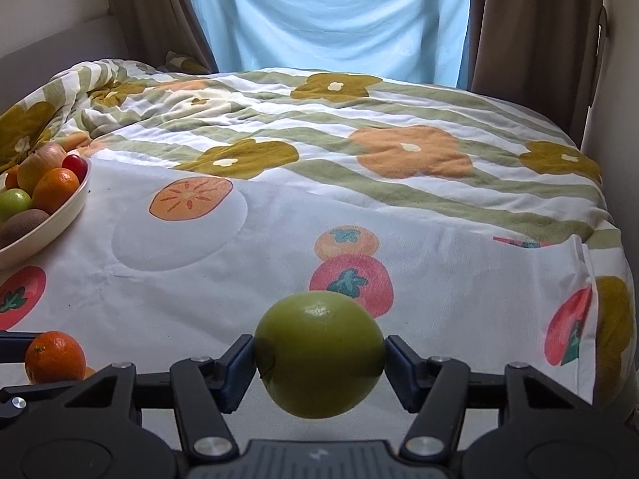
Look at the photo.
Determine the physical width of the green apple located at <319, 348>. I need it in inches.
1.8
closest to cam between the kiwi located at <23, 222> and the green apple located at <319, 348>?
green apple
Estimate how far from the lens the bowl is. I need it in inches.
10.6
